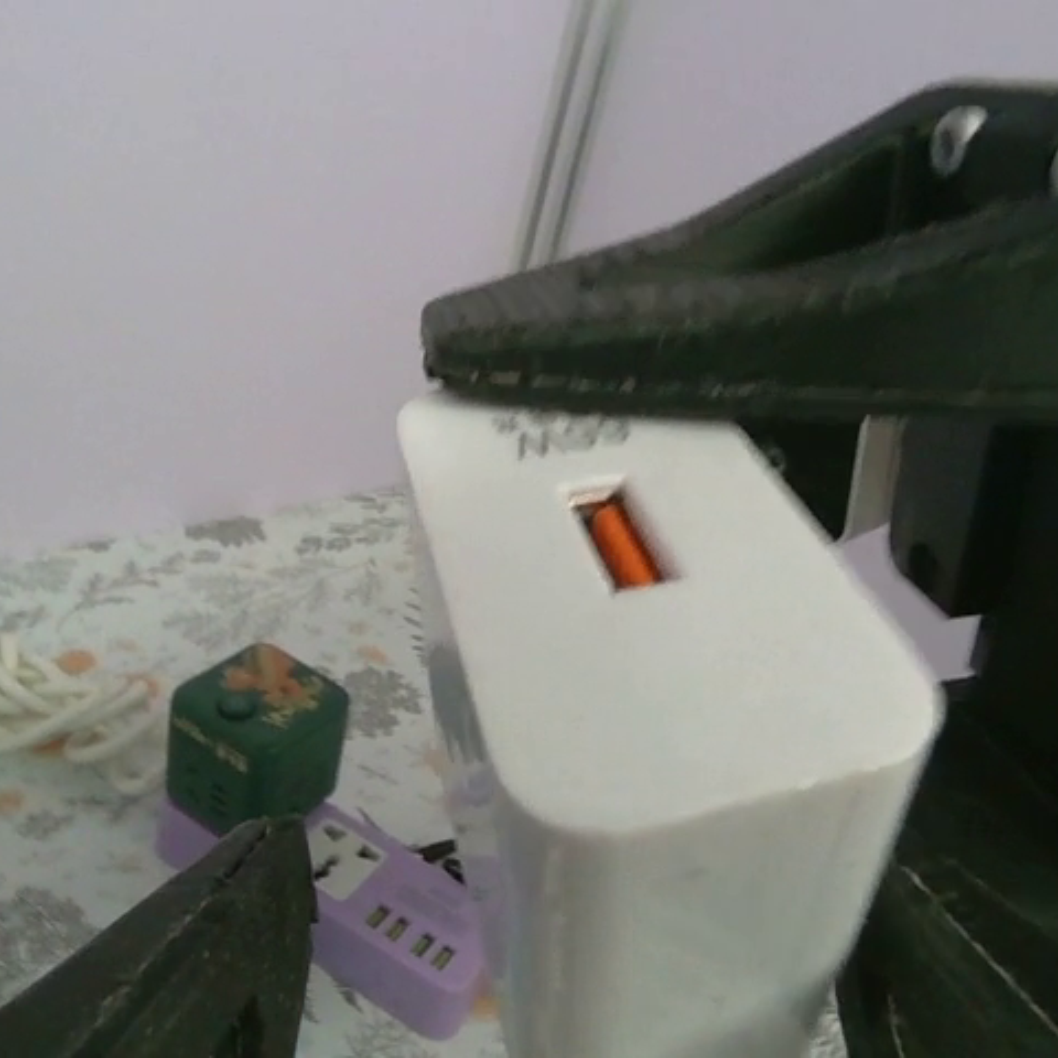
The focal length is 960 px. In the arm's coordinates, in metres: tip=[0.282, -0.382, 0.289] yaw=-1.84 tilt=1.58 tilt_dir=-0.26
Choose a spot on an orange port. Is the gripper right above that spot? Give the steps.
Orange port: pixel (620, 541)
Spot straight below the gripper: (566, 871)
Offset right in the image ≈ -0.007 m (measured parallel to the ground, though from here the point appears right of the landing spot)
Offset up in the image ≈ -0.005 m (measured parallel to the ground, though from here the point appears above the landing spot)
Image right, in the arm's axes = (cos(yaw), sin(yaw)) = (cos(-1.84), sin(-1.84)) = (-0.266, -0.964)
Image up, in the arm's axes = (-sin(yaw), cos(yaw)) = (0.964, -0.266)
Move = offset right × image right + offset up × image up = -0.007 × (-0.266, -0.964) + (-0.005) × (0.964, -0.266) = (-0.003, 0.008) m
Goal = tip + move = (0.282, -0.382) + (-0.003, 0.008) = (0.279, -0.374) m
Distance to move = √((-0.003)² + 0.008²) = 0.009 m
Lined up (within 0.02 m)? 0.009 < 0.02, so yes
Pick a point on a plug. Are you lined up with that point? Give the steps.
Plug: pixel (668, 748)
Spot straight below the gripper: (566, 871)
Offset right in the image ≈ -0.003 m
Offset up in the image ≈ -0.026 m (measured parallel to the ground, though from here the point appears above the landing spot)
Image right, in the arm's axes = (cos(yaw), sin(yaw)) = (cos(-1.84), sin(-1.84)) = (-0.266, -0.964)
Image up, in the arm's axes = (-sin(yaw), cos(yaw)) = (0.964, -0.266)
Move = offset right × image right + offset up × image up = -0.003 × (-0.266, -0.964) + (-0.026) × (0.964, -0.266) = (-0.024, 0.010) m
Goal = tip + move = (0.282, -0.382) + (-0.024, 0.010) = (0.258, -0.372) m
Distance to move = √((-0.024)² + 0.010²) = 0.026 m
Lined up (within 0.02 m)? 0.026 ≥ 0.02, so no
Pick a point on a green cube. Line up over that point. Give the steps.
Green cube: pixel (254, 739)
Spot straight below the gripper: (566, 871)
Offset right in the image ≈ -0.075 m
Offset up in the image ≈ 0.229 m
Image right, in the arm's axes = (cos(yaw), sin(yaw)) = (cos(-1.84), sin(-1.84)) = (-0.266, -0.964)
Image up, in the arm's axes = (-sin(yaw), cos(yaw)) = (0.964, -0.266)
Move = offset right × image right + offset up × image up = -0.075 × (-0.266, -0.964) + 0.229 × (0.964, -0.266) = (0.241, 0.011) m
Goal = tip + move = (0.282, -0.382) + (0.241, 0.011) = (0.523, -0.371) m
Distance to move = √(0.241² + 0.011²) = 0.241 m
Already lined up (within 0.02 m)? 0.241 ≥ 0.02, so no
